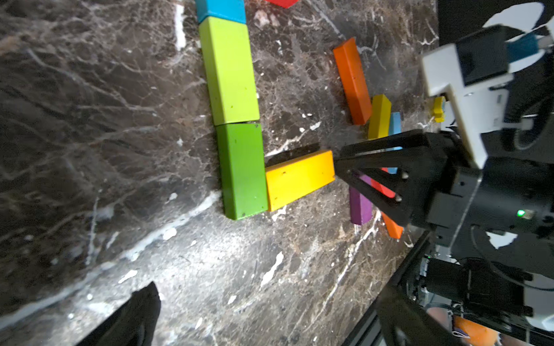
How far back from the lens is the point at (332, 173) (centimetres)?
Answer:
22.6 cm.
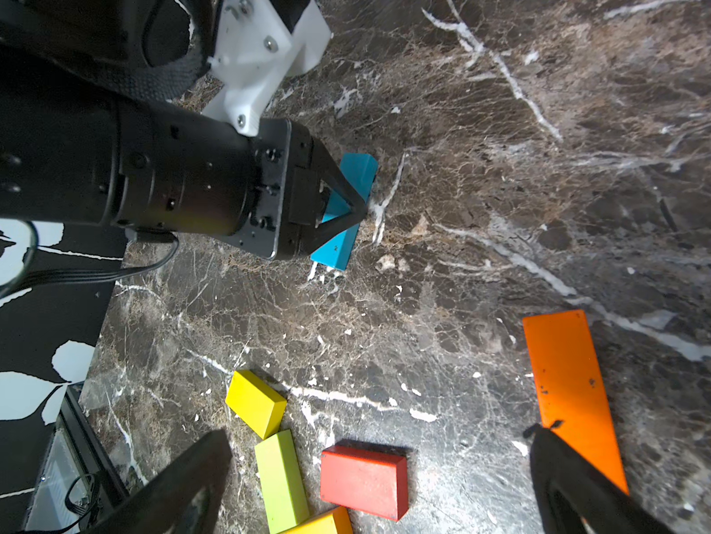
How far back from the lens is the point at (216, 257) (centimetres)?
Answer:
36.3 cm.
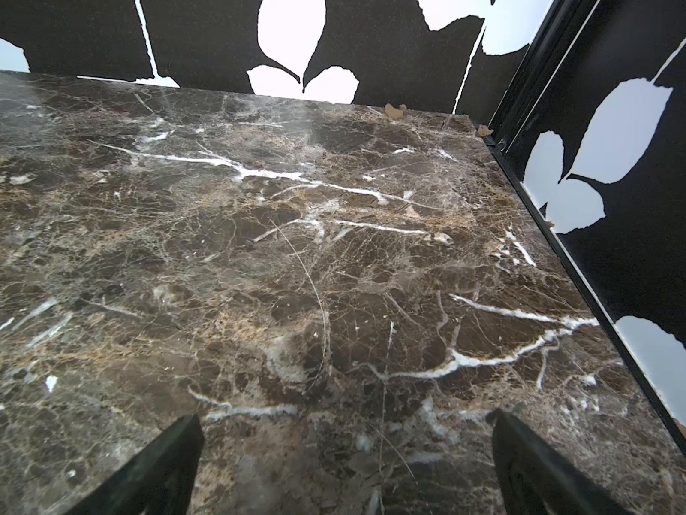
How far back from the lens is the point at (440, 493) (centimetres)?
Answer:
14.6 cm.
